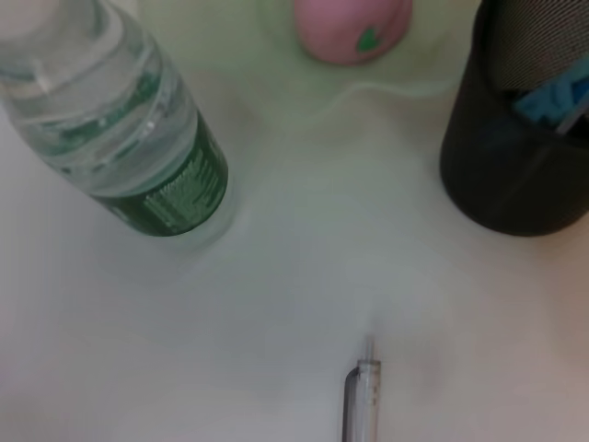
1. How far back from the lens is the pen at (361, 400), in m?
0.253 metres
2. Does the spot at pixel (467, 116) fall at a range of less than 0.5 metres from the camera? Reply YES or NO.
YES
